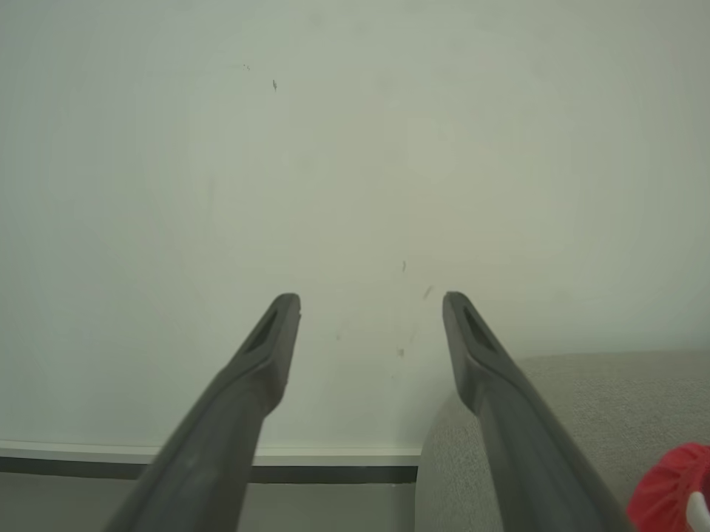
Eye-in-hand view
What's the depth of point (511, 343) in this frame?
A) 46.4 cm B) 27.1 cm C) 9.2 cm D) 15.8 cm
A
What's the depth of point (326, 169) in this frame?
A) 77.2 cm B) 41.9 cm
B
What's the depth of point (665, 186) in this frame?
A) 180.8 cm B) 38.9 cm C) 83.9 cm
B
What's the depth of point (673, 267) in this frame?
A) 41.5 cm B) 23.9 cm C) 72.1 cm D) 125.2 cm
A
What's the depth of point (372, 448) in this frame?
A) 28.6 cm B) 53.5 cm
B
What's the depth of point (552, 249) in this frame?
A) 67.3 cm B) 42.3 cm
B
What's the camera's distance to point (161, 272)?
A) 31.7 cm B) 47.2 cm
B
